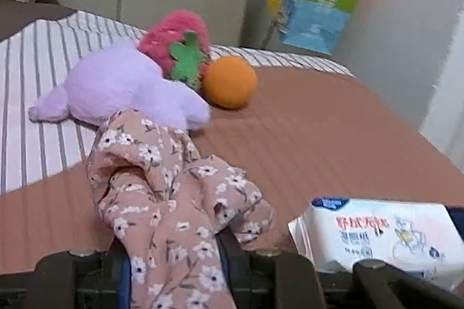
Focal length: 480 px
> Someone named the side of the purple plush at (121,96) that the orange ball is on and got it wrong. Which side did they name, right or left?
left
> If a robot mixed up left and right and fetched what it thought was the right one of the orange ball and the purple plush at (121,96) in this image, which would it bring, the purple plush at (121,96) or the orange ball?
the purple plush
